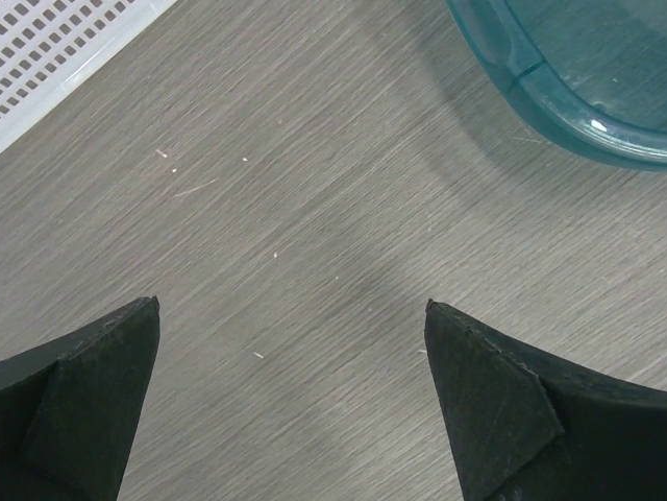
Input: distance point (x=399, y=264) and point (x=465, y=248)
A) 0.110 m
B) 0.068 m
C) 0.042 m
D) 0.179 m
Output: C) 0.042 m
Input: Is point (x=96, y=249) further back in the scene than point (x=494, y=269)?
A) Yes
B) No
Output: A) Yes
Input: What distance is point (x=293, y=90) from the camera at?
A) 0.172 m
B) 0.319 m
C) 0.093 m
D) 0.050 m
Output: B) 0.319 m
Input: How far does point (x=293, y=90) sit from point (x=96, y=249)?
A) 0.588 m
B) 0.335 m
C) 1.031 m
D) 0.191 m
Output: D) 0.191 m
